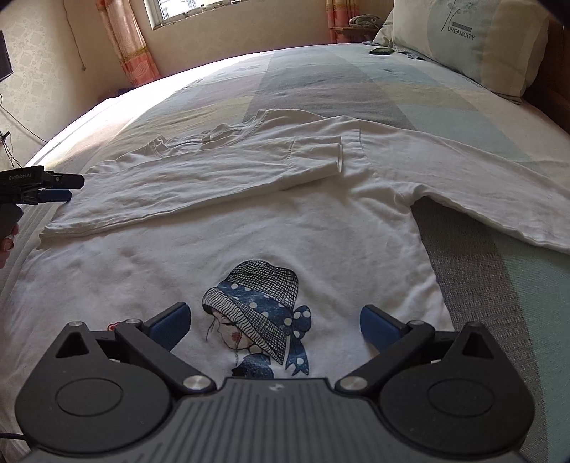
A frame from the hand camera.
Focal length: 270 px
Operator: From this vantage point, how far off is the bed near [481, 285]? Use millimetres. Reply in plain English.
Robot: The bed near [481, 285] appears at a camera distance of 139 millimetres.
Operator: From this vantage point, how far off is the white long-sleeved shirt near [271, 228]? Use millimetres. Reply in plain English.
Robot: The white long-sleeved shirt near [271, 228] appears at a camera distance of 204 millimetres.
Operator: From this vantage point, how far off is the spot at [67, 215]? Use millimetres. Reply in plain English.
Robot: The spot at [67, 215] appears at a camera distance of 292 millimetres.
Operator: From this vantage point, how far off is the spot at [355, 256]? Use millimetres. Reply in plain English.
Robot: The spot at [355, 256] appears at a camera distance of 173 millimetres.
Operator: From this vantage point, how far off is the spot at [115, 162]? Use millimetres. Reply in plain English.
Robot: The spot at [115, 162] appears at a camera distance of 383 millimetres.
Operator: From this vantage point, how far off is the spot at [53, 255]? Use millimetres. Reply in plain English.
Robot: The spot at [53, 255] appears at a camera distance of 245 millimetres.
